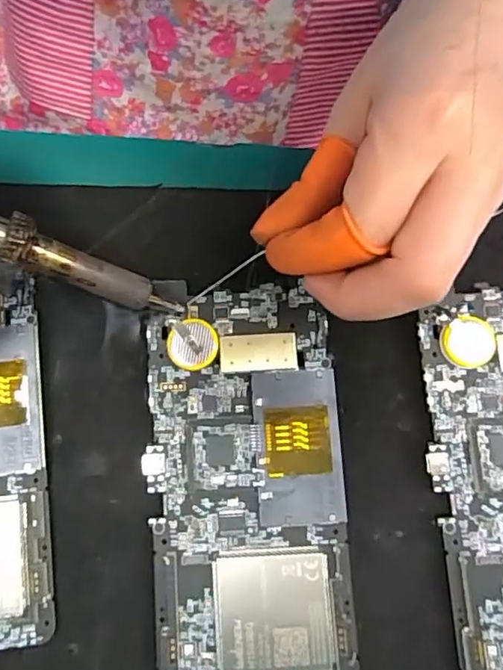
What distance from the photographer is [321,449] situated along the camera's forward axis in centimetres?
21.9

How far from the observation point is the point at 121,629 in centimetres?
21.3

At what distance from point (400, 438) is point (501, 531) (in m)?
0.047

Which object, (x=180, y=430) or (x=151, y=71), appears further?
(x=151, y=71)

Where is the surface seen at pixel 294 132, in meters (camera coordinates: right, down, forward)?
(0.027, -0.136, 0.366)

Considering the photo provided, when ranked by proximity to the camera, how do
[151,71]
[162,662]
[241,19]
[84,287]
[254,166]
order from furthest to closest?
[151,71]
[241,19]
[254,166]
[162,662]
[84,287]

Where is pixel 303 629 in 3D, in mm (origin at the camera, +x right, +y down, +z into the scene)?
(18, 104, 211)

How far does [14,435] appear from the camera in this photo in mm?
214

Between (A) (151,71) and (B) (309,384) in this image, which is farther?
(A) (151,71)

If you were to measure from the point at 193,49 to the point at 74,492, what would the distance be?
0.246 meters

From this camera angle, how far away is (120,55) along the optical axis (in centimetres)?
33.8

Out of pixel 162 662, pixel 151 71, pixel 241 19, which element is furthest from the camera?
pixel 151 71

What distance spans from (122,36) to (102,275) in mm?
213

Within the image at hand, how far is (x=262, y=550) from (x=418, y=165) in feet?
0.482

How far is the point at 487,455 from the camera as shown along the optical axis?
0.222 metres

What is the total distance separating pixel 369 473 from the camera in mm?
227

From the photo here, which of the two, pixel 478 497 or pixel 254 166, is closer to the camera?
pixel 478 497

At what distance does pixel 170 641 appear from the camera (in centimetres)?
21.1

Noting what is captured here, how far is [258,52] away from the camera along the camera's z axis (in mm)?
310

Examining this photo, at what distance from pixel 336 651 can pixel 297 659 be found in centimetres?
1.4

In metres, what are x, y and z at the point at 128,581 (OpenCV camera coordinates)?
(-0.047, 0.091, 0.216)

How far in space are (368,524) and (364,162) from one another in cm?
13.8

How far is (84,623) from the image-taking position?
215 mm
